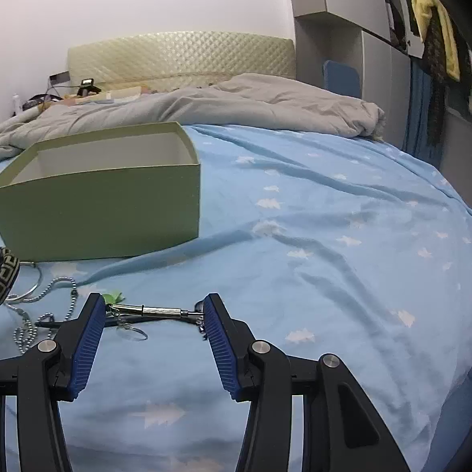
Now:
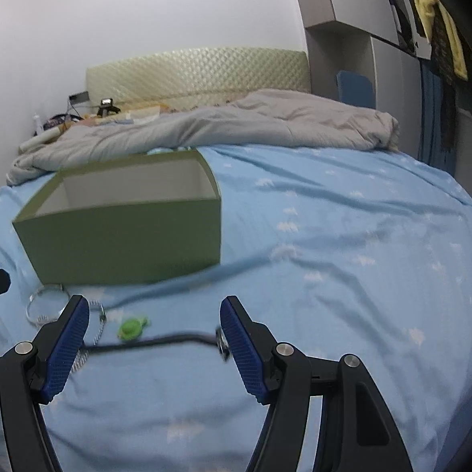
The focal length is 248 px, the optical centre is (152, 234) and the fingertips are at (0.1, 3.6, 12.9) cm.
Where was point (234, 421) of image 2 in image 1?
[216, 406]
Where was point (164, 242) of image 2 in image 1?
[140, 212]
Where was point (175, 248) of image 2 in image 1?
[151, 219]
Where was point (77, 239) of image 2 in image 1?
[48, 209]
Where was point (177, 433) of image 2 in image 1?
[155, 419]
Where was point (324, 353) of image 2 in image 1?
[310, 333]
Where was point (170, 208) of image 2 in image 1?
[146, 174]
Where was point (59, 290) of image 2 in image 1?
[30, 267]
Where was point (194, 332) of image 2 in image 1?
[171, 311]
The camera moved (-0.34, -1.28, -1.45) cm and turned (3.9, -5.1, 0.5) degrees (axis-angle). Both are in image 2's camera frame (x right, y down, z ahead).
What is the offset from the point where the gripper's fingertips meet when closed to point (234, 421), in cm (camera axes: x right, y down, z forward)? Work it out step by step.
Same point in image 1: (216, 406)
Lens distortion: too large to triangulate
Depth: about 13.7 cm
Right of the camera: about 6.1 cm
Down from the camera: about 13.9 cm
Offset = (right, down, depth) - fingertips = (6.1, 13.9, 13.7) - (0.1, 3.6, 12.9) = (6.0, 10.3, 0.8) cm
Between the fingers? no
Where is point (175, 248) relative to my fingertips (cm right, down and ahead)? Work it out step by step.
Same point in image 1: (151, 219)
Lens distortion: small
With the camera's turn undone = (151, 219) rotated by (-3.9, 5.1, -0.5) degrees = (173, 236)
Shift in y = 236 - 248 = -12 px
Pixels from centre = 236 - 234 = 2 px
Depth = (focal length * move down - pixels from centre * move ahead) / shift = (248 * (-1.28) - 2 * (-1.45)) / (-12) = (-317.44 - (-2.9)) / (-12) = -314.54 / (-12) = 26.2 cm
Right of the camera = (x - centre x) * depth / focal length = (175 - 152) * 26.2 / 248 = 2.4 cm
Down from the camera = (y - centre y) * depth / focal length = (248 - 234) * 26.2 / 248 = 1.5 cm
Offset = (right, down, depth) - fingertips = (2.4, 1.5, 26.2) - (0.1, 3.6, 12.9) = (2.3, -2.1, 13.3) cm
Between the fingers? no
